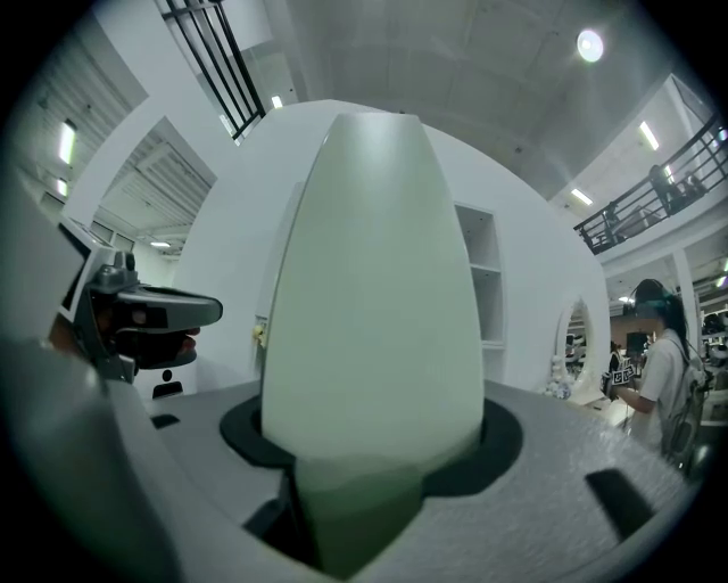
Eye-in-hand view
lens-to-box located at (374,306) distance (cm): 6
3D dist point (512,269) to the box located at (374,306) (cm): 124
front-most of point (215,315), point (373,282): point (373,282)
